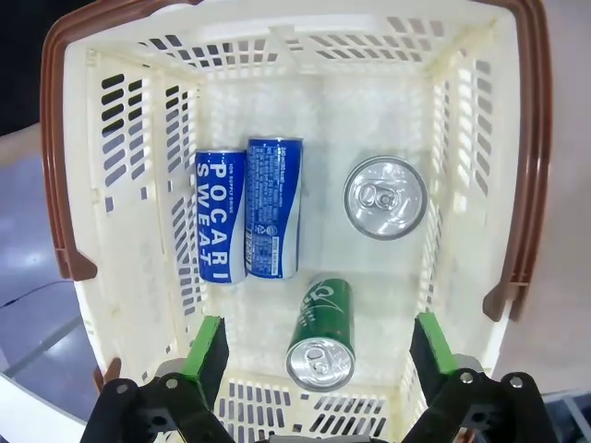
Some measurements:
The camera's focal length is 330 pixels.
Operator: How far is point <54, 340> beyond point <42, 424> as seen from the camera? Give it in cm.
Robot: 98
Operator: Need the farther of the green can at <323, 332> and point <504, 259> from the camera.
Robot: green can at <323, 332>
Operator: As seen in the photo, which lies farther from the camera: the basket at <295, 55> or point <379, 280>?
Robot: point <379, 280>
